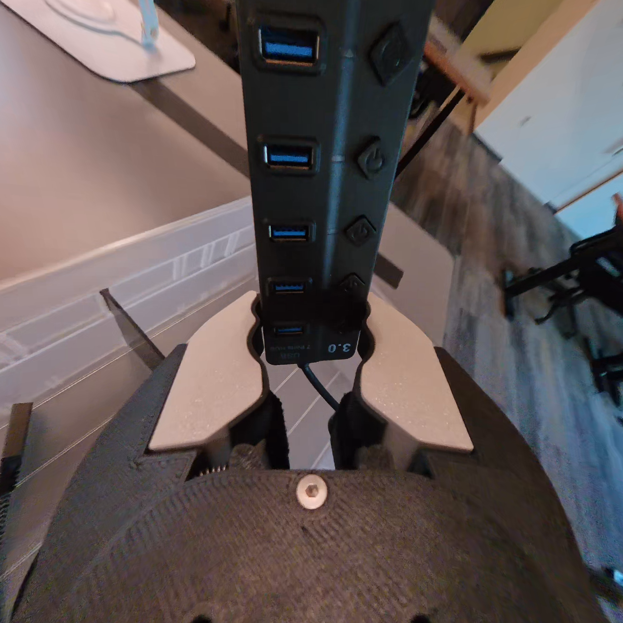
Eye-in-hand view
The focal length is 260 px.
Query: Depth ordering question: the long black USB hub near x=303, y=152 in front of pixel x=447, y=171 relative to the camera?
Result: yep
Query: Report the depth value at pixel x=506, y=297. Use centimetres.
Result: 200.5 cm
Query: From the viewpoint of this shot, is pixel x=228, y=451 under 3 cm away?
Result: nope
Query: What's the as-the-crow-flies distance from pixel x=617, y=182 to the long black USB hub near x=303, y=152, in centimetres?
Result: 517.1 cm
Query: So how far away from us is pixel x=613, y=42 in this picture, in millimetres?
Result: 2600 mm
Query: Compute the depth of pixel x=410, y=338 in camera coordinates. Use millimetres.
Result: 95 mm
